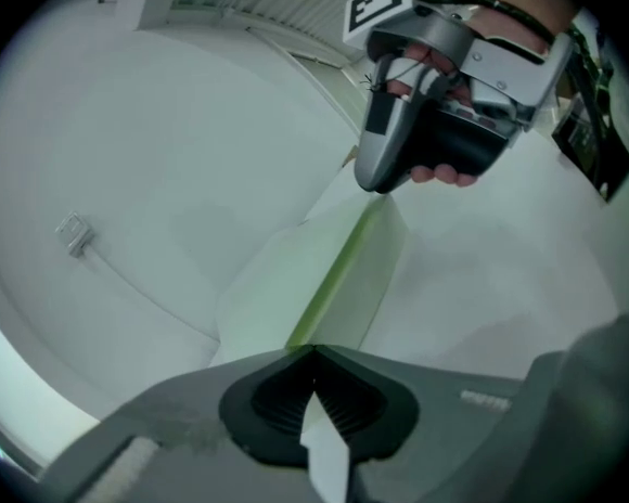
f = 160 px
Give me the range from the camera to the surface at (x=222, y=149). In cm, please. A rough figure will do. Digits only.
50
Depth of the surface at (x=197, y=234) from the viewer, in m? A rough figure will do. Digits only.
0.41
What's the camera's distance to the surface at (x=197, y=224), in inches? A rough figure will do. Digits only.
16
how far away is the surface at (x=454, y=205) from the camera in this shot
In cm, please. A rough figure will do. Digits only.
19
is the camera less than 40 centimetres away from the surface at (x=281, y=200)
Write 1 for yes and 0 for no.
0
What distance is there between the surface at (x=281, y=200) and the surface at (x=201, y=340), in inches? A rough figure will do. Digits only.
22
